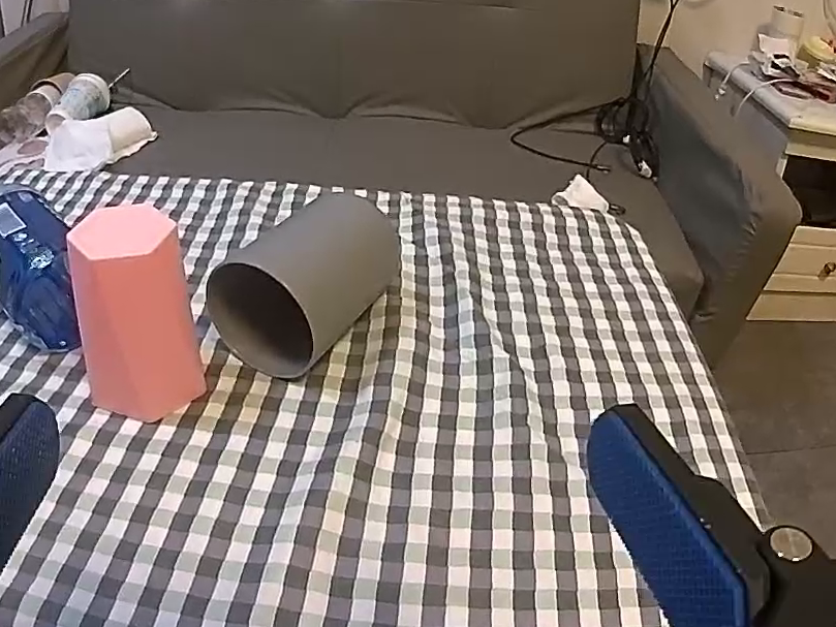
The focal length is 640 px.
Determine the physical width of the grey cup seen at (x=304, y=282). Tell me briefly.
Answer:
Approximately 6.8 cm.
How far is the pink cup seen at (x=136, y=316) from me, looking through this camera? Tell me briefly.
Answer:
About 28.1 cm from the camera.
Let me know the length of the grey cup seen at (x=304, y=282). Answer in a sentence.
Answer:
I'd guess 11.8 cm.
